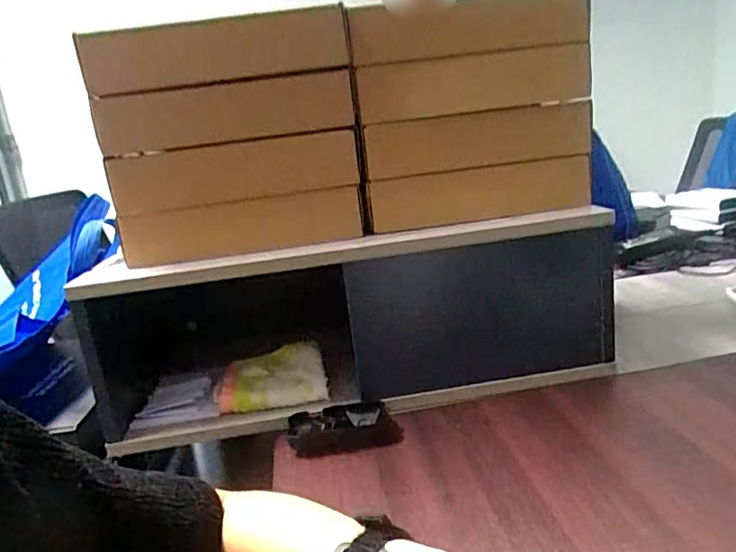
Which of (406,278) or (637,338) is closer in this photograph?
(406,278)

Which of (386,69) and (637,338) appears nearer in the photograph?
(386,69)

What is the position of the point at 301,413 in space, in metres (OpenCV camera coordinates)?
(-0.076, 0.157, 0.642)

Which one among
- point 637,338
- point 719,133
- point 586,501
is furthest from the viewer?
point 719,133

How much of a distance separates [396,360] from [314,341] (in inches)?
4.53

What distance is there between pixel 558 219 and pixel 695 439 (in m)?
0.260

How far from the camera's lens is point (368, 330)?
0.724 meters

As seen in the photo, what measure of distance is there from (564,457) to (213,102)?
526 millimetres

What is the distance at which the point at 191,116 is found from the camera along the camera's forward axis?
658 mm

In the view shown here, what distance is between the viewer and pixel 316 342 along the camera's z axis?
75.4cm

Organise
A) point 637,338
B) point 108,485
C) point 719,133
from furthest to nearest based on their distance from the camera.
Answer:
point 719,133
point 637,338
point 108,485

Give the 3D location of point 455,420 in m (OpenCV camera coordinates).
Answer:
(0.099, 0.163, 0.635)

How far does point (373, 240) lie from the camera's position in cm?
63.1

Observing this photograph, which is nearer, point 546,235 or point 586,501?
point 586,501

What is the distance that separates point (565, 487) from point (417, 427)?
17.4 cm

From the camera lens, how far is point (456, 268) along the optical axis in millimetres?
649

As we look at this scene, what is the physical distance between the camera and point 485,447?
57.8 cm

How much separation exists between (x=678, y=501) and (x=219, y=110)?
595 millimetres

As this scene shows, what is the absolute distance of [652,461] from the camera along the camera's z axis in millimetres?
525

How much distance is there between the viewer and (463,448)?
0.580 m

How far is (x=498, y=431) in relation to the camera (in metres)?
0.602

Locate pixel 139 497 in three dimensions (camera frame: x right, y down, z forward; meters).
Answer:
(-0.129, 0.125, 0.318)

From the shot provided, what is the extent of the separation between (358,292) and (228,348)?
234 mm
